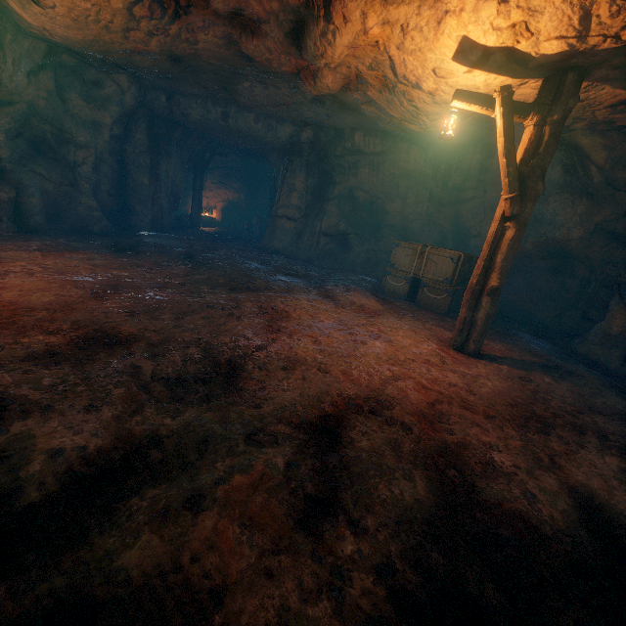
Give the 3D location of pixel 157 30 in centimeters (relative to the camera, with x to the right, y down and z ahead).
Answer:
(-308, -561, 622)

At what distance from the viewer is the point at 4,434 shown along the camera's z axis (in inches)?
87.8

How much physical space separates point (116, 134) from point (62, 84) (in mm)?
2276

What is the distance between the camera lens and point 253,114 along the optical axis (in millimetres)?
11875

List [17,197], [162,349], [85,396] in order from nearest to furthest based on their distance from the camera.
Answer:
[85,396]
[162,349]
[17,197]

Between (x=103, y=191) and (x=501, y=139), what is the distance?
13.3m

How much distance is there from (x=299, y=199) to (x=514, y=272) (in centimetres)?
843

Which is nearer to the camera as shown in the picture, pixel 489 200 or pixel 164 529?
pixel 164 529

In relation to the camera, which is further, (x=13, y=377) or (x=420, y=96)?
(x=420, y=96)

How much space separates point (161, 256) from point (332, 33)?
6.24 m

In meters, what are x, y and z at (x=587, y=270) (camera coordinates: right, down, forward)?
(7.92, -1.23, 9.04)

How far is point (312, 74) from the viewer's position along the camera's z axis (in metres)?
6.69

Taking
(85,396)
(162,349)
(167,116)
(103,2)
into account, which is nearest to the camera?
(85,396)

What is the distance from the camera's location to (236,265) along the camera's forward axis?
911 cm

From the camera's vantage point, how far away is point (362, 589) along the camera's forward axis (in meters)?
1.72

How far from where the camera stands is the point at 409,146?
11188 mm

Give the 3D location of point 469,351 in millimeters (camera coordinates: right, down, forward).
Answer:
(2950, 730, 5918)

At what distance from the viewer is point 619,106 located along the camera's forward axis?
5512mm

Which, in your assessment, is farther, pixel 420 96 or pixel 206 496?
pixel 420 96

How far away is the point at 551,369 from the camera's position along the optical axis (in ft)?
19.7

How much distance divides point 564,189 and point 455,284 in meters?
4.36

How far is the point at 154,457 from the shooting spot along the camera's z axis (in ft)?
7.72

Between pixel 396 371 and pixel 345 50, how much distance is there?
217 inches
